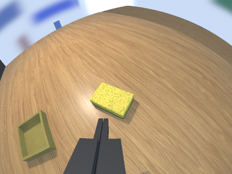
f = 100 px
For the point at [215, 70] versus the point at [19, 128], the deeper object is the point at [215, 70].
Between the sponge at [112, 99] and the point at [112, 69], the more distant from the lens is the point at [112, 69].
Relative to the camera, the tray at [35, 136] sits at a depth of 208 mm.
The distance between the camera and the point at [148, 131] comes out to 208 mm.
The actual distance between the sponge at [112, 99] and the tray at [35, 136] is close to 253 mm.
